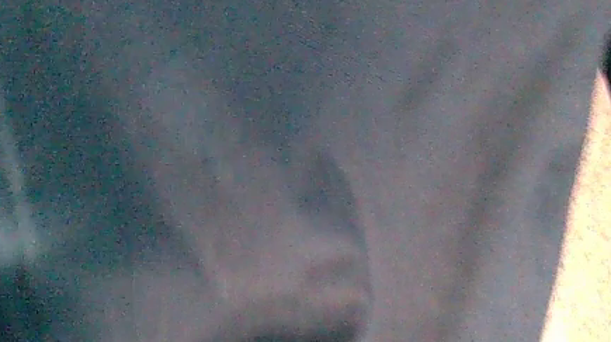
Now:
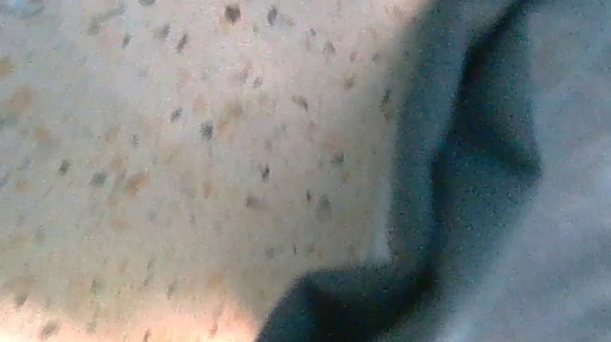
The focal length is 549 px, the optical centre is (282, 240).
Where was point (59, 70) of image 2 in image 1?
out of view
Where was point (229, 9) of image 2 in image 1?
out of view
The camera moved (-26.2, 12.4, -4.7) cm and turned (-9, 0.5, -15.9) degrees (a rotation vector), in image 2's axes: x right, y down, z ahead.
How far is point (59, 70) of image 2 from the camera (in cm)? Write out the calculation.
In image 1: out of view, so can't triangulate
Estimated depth ~ 6.8 cm
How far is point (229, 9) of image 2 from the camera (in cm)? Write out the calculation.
In image 1: out of view, so can't triangulate
Estimated depth ~ 7.6 cm
